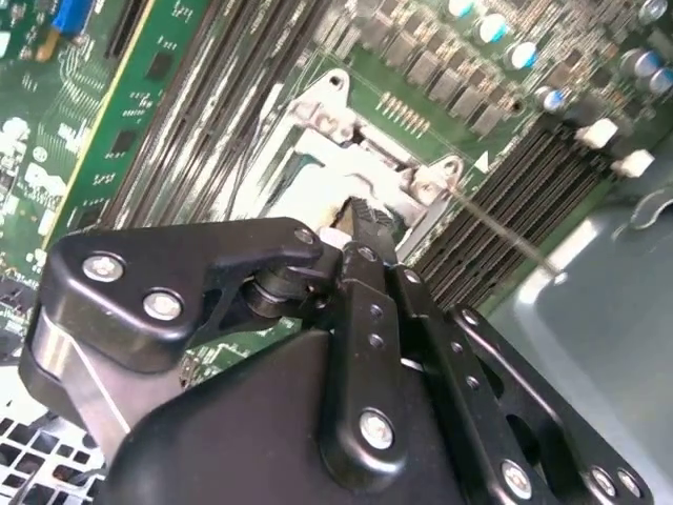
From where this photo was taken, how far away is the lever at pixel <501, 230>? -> 7.0 in.
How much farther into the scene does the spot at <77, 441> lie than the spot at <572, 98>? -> 3.6 in.
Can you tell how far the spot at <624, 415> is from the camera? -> 5.0 in.
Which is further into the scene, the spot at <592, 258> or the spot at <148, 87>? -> The spot at <592, 258>.
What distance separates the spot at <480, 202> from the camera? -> 6.8 in.
